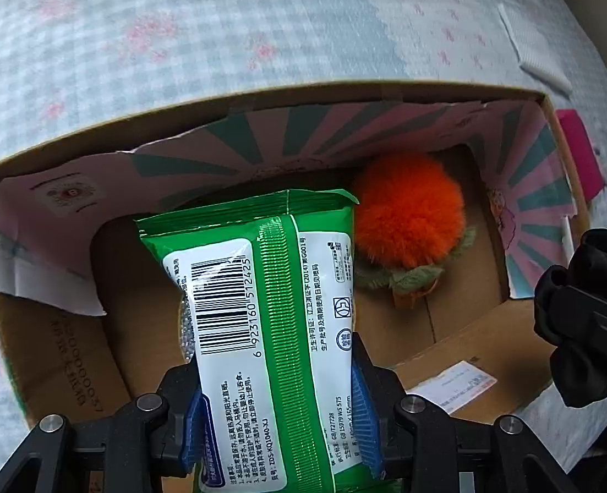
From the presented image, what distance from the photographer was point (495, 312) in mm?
232

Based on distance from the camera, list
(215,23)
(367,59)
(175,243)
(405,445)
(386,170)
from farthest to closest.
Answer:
(367,59)
(215,23)
(386,170)
(175,243)
(405,445)

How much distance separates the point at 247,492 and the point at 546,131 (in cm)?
25.5

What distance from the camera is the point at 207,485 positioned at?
0.255ft

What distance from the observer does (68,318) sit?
0.131 meters

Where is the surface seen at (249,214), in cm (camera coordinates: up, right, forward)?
(1.0, -1.7, 10.3)

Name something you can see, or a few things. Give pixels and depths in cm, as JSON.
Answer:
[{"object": "open cardboard box", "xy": [459, 363], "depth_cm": 18.6}, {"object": "orange fluffy pompom", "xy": [409, 212], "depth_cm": 17.6}]

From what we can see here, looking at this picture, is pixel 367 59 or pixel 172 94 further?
pixel 367 59

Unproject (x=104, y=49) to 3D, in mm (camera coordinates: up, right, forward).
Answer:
(151, -147, 192)

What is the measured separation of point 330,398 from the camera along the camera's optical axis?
0.090m

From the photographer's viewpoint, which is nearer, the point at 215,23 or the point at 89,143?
the point at 89,143

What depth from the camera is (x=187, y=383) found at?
84mm

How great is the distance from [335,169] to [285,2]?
6.22 inches

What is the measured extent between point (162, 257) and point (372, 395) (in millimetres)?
73

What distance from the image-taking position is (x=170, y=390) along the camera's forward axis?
0.267 feet

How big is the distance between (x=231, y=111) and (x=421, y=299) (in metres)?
0.183

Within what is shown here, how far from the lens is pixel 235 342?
89mm

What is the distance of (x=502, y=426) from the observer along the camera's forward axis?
6.4 centimetres
